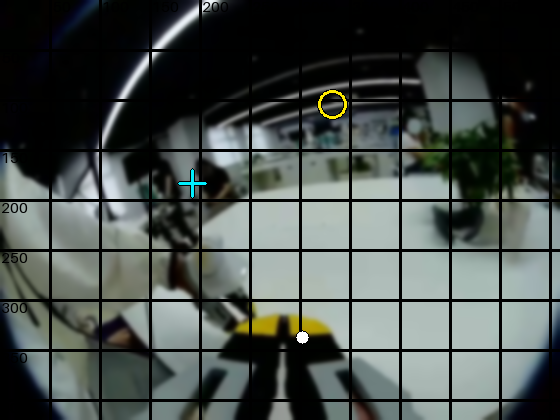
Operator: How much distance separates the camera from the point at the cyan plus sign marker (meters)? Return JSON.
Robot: {"answer_m": 2.77}
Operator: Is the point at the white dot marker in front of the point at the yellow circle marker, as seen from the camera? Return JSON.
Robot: {"answer": true}
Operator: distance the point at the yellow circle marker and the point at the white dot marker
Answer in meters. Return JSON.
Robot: {"answer_m": 5.05}
